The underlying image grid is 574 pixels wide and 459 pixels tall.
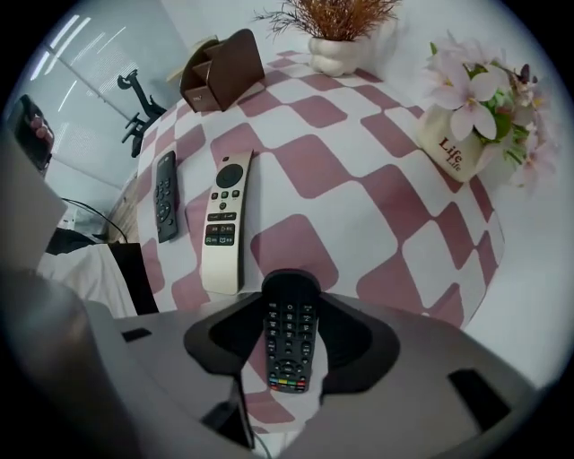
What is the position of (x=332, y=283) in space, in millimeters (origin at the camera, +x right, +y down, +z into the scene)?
(42, 55, 127)

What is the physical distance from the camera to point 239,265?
0.140m

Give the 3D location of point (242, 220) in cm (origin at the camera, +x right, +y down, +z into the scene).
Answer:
(-5.4, -1.0, 14.8)

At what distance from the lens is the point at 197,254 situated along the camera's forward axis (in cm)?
14.9

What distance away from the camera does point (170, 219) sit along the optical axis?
14.4 cm

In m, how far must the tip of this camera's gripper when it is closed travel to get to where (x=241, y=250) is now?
0.066

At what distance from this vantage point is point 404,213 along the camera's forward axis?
0.130 m

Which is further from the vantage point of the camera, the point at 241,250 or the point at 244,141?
the point at 244,141

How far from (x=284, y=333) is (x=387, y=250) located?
0.131 m

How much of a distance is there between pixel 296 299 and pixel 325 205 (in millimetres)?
97

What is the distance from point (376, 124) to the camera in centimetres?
15.6

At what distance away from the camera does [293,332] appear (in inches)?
3.87

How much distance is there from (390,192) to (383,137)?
0.091 metres

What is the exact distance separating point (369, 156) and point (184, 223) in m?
0.262

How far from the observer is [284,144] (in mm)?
163

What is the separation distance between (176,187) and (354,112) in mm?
299

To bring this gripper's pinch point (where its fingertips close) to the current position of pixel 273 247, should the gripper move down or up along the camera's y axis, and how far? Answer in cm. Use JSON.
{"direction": "up", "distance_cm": 3.3}

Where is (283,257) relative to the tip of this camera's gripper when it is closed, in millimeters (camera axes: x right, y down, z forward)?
(0, -23, 31)

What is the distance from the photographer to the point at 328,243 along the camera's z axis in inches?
5.33

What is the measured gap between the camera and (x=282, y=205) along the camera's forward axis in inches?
5.81

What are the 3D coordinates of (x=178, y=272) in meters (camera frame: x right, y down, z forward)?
(-0.150, 0.058, 0.148)

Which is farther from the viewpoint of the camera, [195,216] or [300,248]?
[195,216]

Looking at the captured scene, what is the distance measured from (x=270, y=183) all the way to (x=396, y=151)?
180 millimetres

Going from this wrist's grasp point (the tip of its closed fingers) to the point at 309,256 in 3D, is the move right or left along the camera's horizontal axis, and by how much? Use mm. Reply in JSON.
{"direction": "right", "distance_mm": 26}
